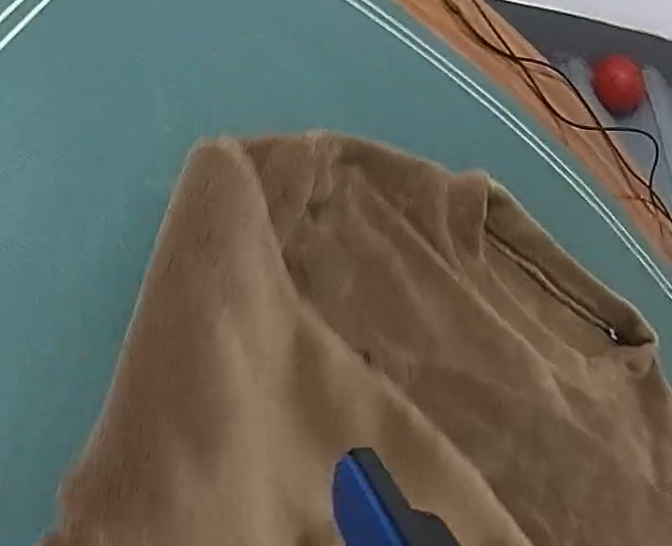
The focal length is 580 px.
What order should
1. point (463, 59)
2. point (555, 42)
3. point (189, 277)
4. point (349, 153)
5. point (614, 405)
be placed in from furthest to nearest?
point (555, 42), point (463, 59), point (614, 405), point (349, 153), point (189, 277)

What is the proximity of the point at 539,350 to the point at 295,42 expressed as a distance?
9.58 inches

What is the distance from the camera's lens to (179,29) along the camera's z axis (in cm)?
30.1

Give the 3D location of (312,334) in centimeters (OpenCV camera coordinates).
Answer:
(-0.9, 2.4, 22.9)

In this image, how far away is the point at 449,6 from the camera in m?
0.522

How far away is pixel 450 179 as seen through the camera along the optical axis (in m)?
0.318

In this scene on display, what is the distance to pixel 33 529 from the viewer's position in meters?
0.167

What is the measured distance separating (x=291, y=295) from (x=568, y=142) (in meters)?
0.438

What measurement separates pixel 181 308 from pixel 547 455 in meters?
0.228

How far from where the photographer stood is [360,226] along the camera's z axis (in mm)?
289

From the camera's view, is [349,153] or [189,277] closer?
[189,277]

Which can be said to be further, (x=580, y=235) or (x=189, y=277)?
(x=580, y=235)

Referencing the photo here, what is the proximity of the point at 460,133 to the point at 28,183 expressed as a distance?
1.013 ft

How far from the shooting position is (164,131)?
265mm

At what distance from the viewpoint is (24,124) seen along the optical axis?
8.79 inches

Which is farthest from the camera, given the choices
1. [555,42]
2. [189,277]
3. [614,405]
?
[555,42]

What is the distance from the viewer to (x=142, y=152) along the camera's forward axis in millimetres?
253

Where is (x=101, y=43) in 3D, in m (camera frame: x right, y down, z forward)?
(-0.115, -0.123, 0.266)

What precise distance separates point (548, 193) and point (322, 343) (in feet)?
1.043

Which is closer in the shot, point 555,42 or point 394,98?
point 394,98

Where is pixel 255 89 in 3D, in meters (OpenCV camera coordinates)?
(-0.041, -0.104, 0.313)

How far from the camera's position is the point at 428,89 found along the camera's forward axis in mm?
418

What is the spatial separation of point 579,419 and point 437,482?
0.515 ft
